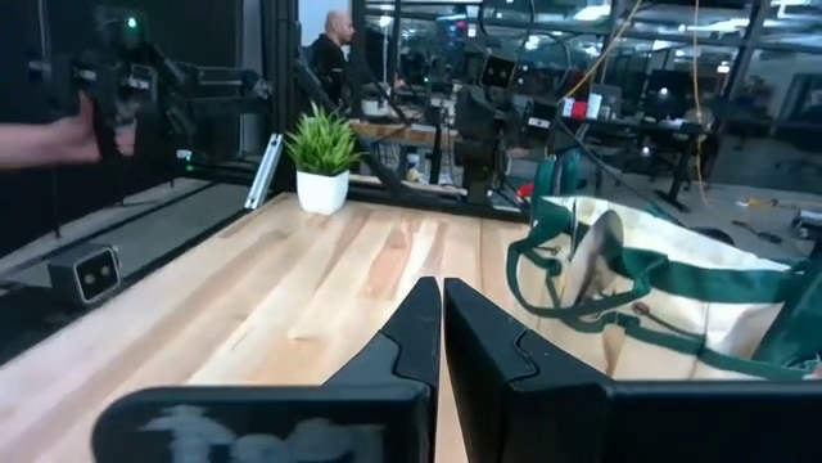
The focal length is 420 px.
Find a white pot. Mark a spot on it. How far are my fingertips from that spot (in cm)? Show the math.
Where the fingertips would meet: at (449, 300), depth ~ 10.9 cm
White pot: at (321, 190), depth ~ 67.4 cm
Ahead = object depth - fingertip depth = 67.4 - 10.9 = 56.5 cm
Right of the fingertips ~ -15.1 cm
Down from the fingertips ~ -8.0 cm
Distance = sqrt(ahead**2 + right**2 + down**2) = sqrt(56.5**2 + (-15.1)**2 + (-8.0)**2) = 59.0 cm
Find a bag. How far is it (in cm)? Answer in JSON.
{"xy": [663, 304], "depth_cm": 24.5}
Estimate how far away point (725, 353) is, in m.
0.242
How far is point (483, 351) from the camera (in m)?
0.071
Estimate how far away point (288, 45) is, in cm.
70.1
